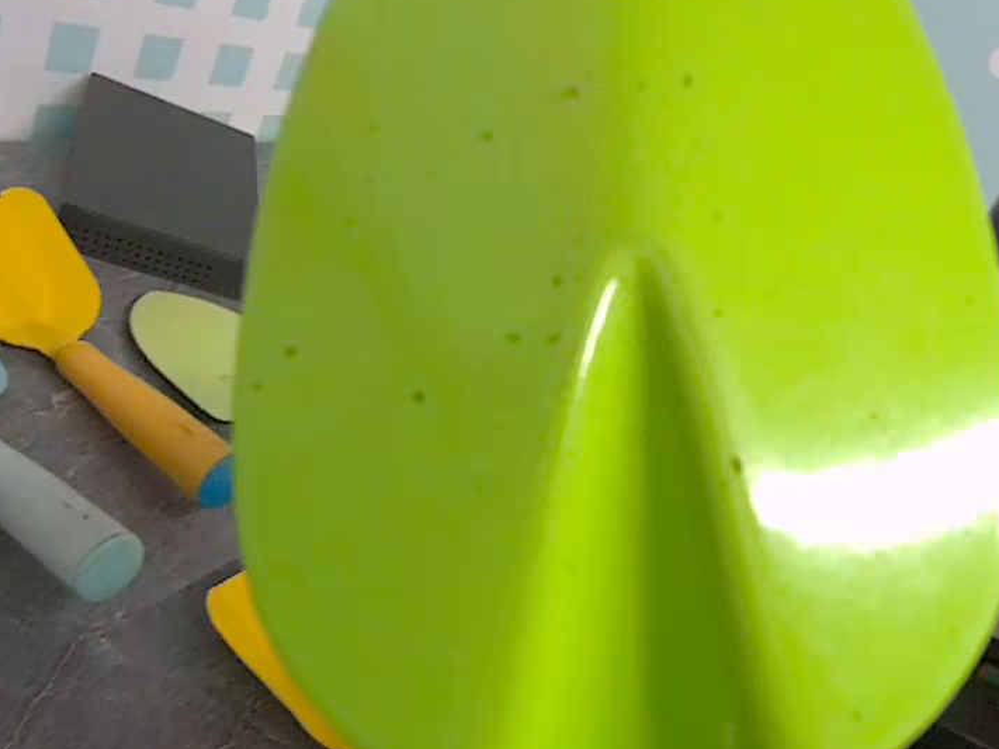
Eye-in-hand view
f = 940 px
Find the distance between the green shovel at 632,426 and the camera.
Approximately 2.7 in.
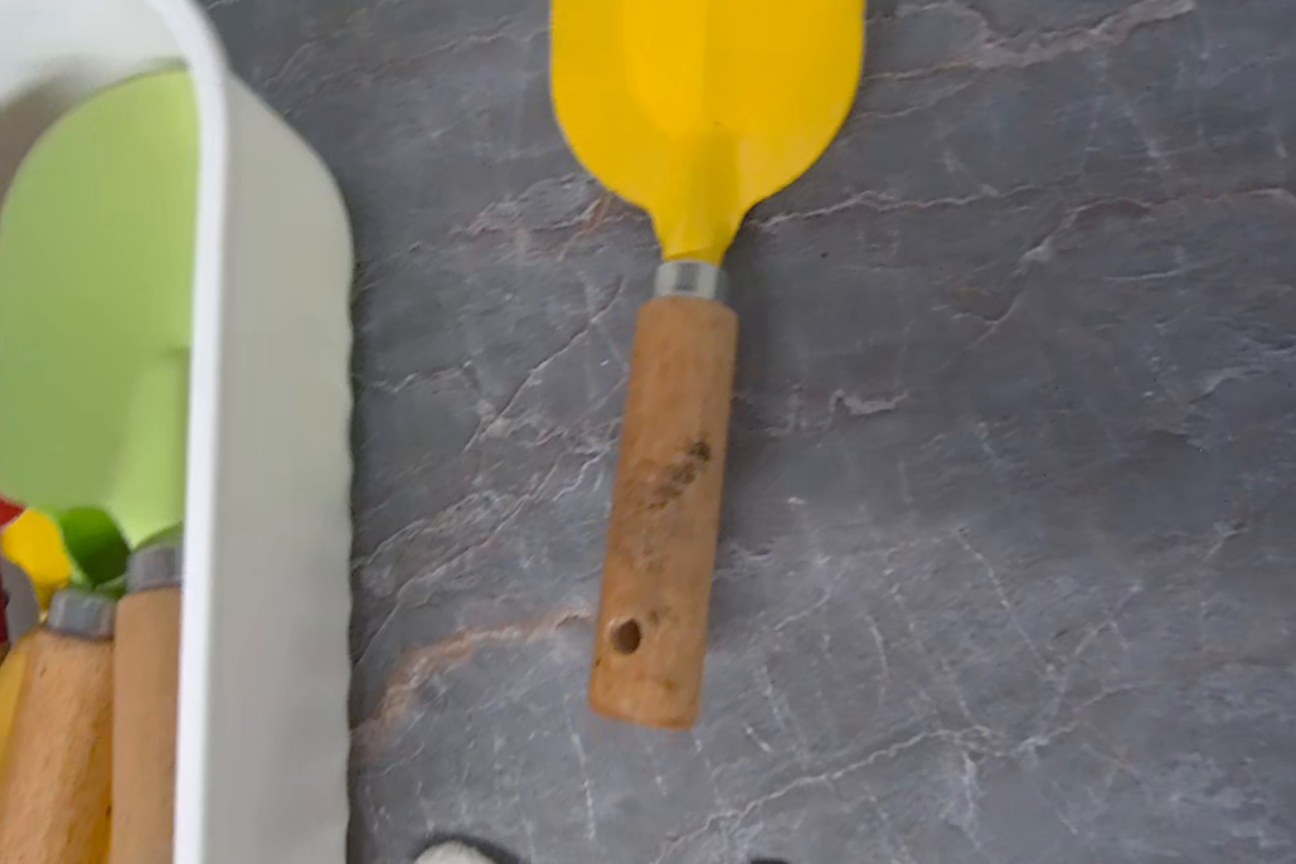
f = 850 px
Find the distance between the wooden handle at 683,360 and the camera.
Approximately 6.8 in.
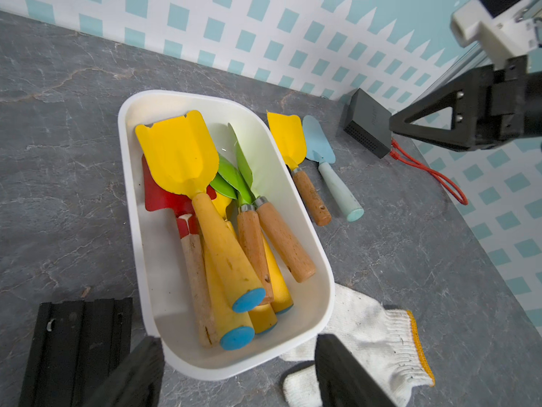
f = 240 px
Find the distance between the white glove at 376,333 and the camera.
Approximately 11.1 in.
